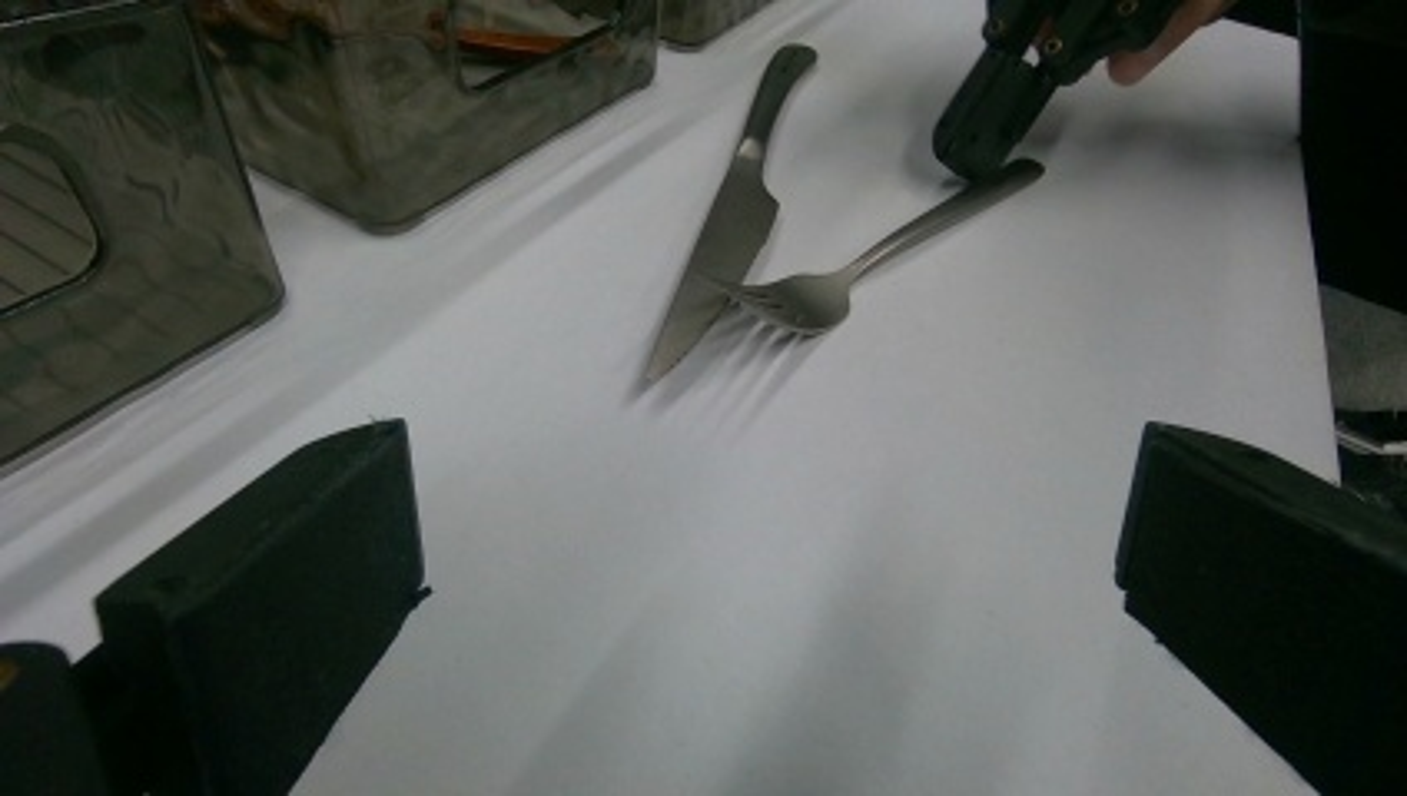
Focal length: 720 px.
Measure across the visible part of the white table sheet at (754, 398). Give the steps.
Actual span ~ 32.6 cm
Edges: (137, 398), (1325, 398)
Apparent span = 1325 - 137 = 1188 px
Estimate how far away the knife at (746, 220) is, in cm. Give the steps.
Actual span ~ 2.0 cm
Edges: (710, 206), (768, 230)
Apparent span = sqrt((768 - 710)**2 + (230 - 206)**2) = 63 px
Distance = focal length * actual span / apparent span = 720 * 2.0 / 63 = 22.9 cm
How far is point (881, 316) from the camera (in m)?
0.219
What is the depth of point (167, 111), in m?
0.143
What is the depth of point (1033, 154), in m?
0.304
